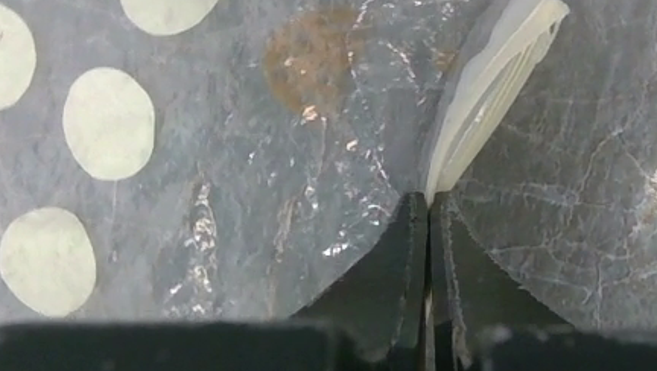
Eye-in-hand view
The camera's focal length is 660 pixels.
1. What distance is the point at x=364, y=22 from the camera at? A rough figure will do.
Roughly 16 centimeters
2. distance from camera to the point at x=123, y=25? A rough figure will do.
Roughly 18 centimeters
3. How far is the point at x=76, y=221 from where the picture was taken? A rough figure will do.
Roughly 19 centimeters
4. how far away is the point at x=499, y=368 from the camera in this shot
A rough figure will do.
Roughly 3 centimeters
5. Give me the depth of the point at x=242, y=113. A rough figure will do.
Roughly 17 centimeters
